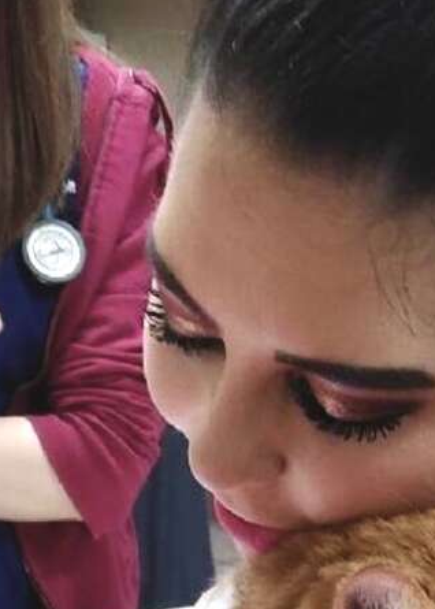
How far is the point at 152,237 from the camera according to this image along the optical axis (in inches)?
29.5

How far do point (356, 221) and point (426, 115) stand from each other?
6 cm

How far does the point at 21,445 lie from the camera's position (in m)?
1.40

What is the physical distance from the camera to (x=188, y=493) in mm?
1719

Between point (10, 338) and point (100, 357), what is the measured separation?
94mm

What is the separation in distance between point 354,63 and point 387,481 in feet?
0.69

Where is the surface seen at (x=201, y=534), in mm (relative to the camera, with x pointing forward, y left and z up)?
(1742, 21, -292)

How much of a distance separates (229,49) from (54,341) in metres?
0.82

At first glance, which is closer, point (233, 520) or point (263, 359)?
point (263, 359)

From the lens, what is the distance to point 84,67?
156 centimetres

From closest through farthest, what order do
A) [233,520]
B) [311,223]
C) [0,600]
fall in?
[311,223] < [233,520] < [0,600]

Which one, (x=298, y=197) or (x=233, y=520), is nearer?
(x=298, y=197)

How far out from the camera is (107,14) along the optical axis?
4.09 metres

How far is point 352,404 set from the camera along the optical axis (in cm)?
66

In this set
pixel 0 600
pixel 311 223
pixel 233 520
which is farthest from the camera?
pixel 0 600

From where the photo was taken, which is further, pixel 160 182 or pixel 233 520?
pixel 160 182

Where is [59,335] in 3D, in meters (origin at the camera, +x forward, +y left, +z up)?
(1.48, 0.17, -0.03)

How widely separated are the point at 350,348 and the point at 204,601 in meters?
0.32

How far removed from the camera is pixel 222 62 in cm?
70

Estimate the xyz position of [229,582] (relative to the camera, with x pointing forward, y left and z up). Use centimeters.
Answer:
(83, -1, -17)

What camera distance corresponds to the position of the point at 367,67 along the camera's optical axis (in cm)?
63

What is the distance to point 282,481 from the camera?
2.39 feet

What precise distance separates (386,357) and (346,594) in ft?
0.37
